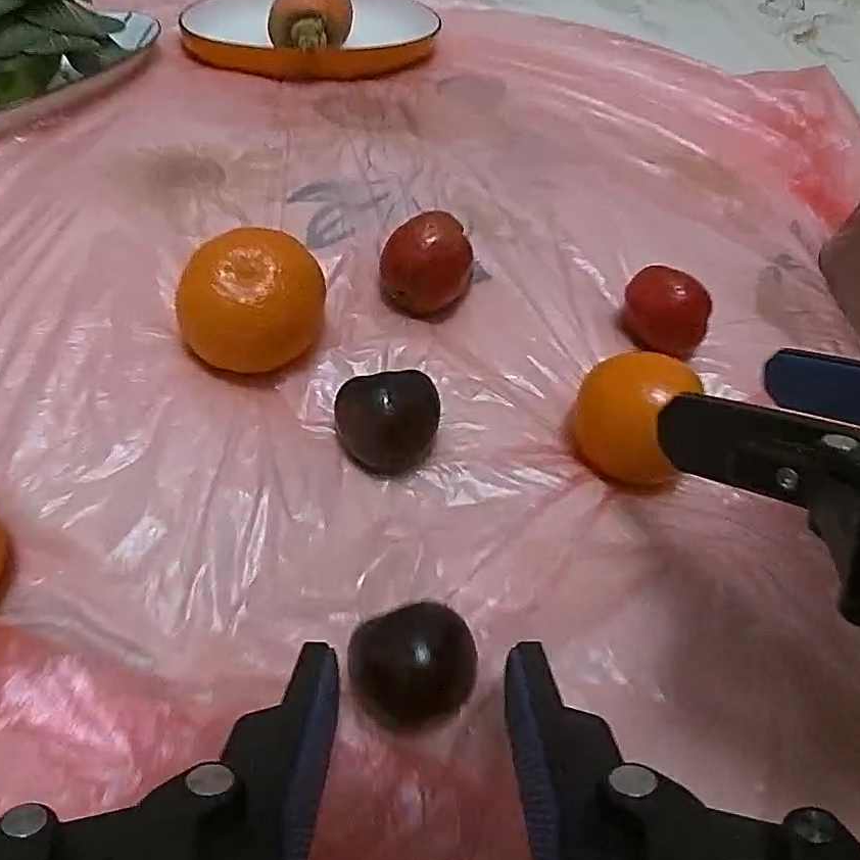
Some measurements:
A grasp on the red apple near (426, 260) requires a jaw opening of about 3.2 centimeters.
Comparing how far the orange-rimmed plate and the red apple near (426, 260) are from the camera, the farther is the orange-rimmed plate.
